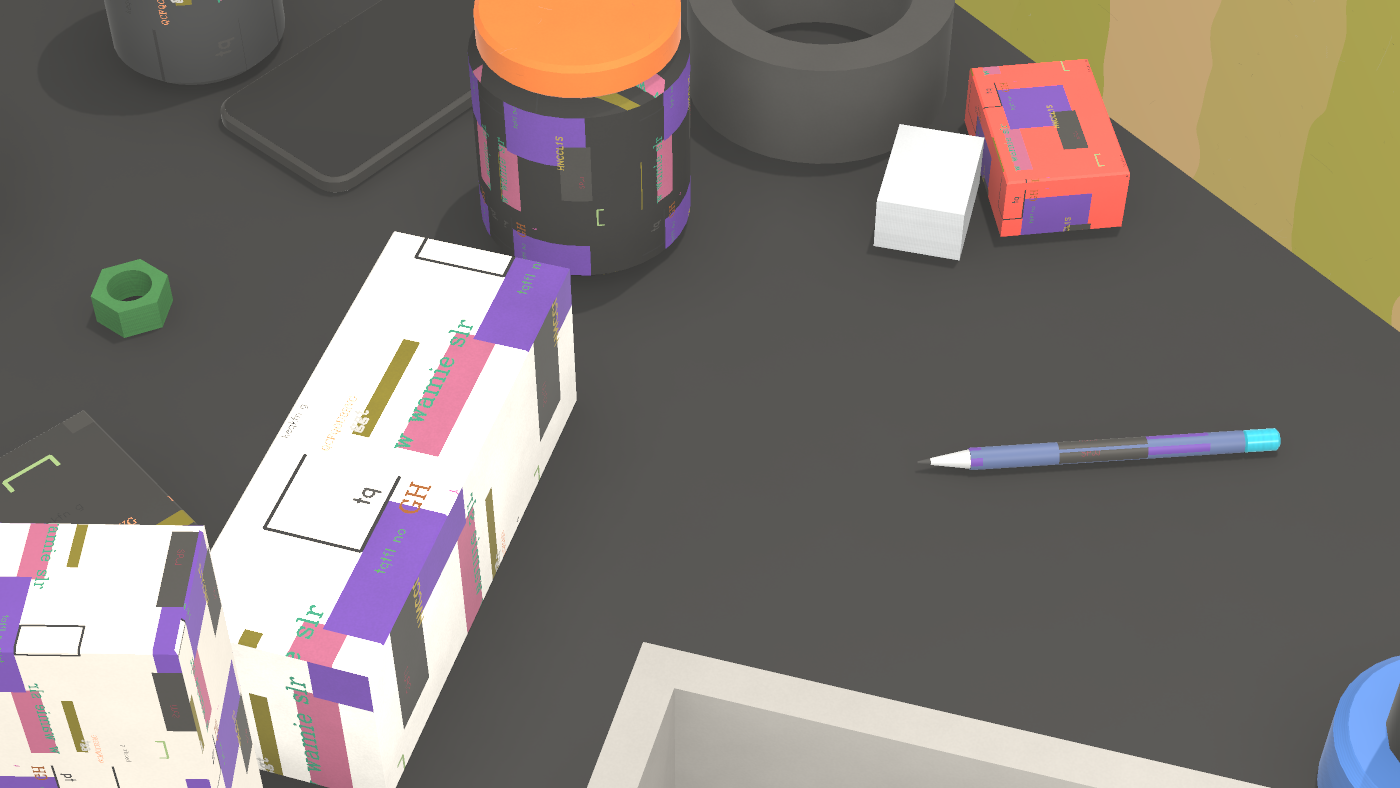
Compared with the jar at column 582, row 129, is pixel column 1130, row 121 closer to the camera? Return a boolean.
False
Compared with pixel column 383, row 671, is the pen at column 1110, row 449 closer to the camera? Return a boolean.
False
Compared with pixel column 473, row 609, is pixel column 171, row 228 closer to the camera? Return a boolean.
False
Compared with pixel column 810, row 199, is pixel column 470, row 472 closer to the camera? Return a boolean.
True
